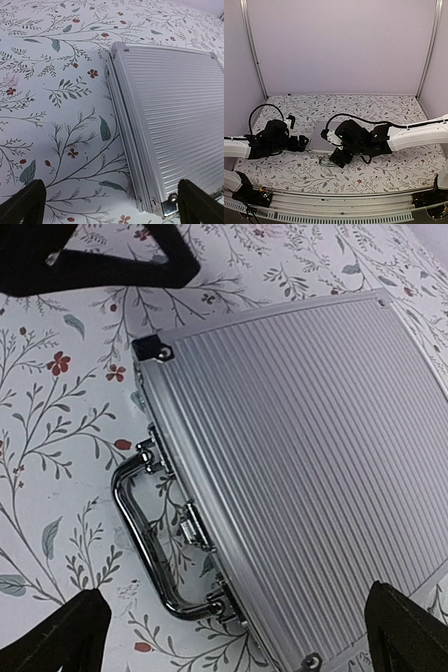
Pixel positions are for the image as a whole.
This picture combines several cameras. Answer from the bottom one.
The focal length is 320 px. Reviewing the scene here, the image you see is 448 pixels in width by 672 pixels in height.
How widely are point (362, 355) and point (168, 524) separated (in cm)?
16.5

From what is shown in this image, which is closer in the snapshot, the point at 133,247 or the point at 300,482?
the point at 300,482

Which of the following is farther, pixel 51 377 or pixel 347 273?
pixel 347 273

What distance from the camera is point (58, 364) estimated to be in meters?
0.210

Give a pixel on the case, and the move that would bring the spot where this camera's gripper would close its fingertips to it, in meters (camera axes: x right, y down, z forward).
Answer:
(323, 448), offset (0.049, -0.051, 0.069)

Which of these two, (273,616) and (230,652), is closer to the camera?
(273,616)

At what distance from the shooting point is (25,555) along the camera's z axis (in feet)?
0.559

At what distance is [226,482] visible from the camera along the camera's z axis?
0.148 metres

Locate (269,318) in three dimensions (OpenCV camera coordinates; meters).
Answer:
(0.028, -0.078, 0.180)

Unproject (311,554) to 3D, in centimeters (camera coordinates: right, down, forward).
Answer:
(4.3, 5.2, 14.6)

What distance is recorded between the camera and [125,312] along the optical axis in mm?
233

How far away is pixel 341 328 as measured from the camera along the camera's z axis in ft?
0.625

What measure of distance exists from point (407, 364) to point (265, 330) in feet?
0.356

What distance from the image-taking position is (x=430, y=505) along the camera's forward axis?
168 mm

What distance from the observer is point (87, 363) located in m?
0.215

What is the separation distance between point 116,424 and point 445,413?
235 millimetres

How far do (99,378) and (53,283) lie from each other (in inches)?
4.74

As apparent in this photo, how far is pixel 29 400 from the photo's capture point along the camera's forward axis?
0.198 meters
